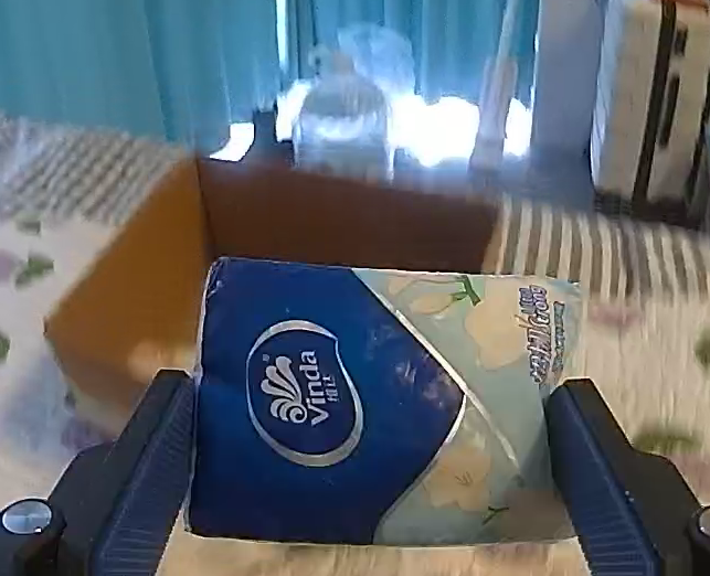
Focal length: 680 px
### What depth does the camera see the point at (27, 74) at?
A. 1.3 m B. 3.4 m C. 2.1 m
A.

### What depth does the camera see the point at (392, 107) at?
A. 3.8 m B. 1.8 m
B.

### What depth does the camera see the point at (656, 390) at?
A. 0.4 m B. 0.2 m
A.

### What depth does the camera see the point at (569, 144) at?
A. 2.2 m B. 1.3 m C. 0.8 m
A.

